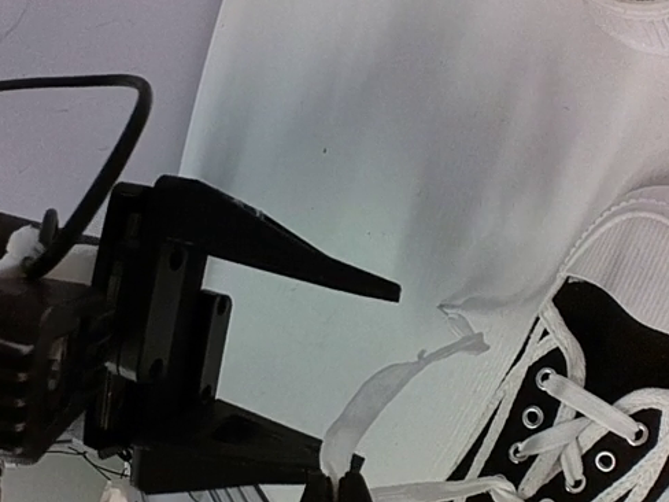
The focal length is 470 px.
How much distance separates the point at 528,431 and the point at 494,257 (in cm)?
10.4

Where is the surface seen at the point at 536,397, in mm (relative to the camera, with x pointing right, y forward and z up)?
(77, 163, -56)

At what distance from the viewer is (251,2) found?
502 millimetres

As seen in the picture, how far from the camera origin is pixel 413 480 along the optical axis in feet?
0.91

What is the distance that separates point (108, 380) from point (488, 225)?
7.76 inches

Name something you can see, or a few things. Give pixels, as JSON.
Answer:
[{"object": "white lace", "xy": [392, 390]}]

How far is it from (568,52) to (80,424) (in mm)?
272

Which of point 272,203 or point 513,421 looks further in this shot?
point 272,203

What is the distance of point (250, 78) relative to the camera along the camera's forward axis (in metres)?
0.48

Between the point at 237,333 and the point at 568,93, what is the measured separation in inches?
15.25

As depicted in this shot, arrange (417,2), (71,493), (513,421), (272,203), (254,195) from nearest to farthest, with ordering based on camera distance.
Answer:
(513,421) < (417,2) < (272,203) < (254,195) < (71,493)

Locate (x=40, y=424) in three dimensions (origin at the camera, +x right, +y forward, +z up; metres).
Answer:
(-0.068, 0.089, -0.040)

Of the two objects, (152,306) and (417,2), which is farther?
(417,2)

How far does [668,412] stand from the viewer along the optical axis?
0.419 feet

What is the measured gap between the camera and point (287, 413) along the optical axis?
15.69 inches

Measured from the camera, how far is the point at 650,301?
0.461 feet

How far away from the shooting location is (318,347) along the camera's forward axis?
1.191 feet

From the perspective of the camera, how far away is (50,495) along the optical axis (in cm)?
116.3
